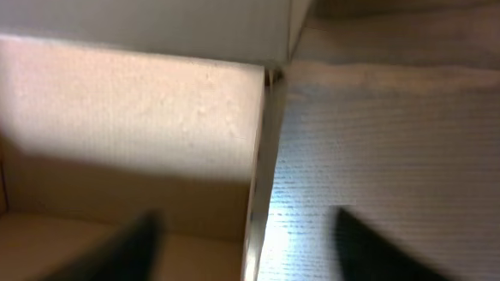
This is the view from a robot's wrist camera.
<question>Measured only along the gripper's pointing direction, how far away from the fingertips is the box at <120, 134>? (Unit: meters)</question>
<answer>Estimated 0.097 m.</answer>
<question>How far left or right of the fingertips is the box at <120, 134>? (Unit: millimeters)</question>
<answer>Roughly 85 mm left for the box at <120, 134>.</answer>
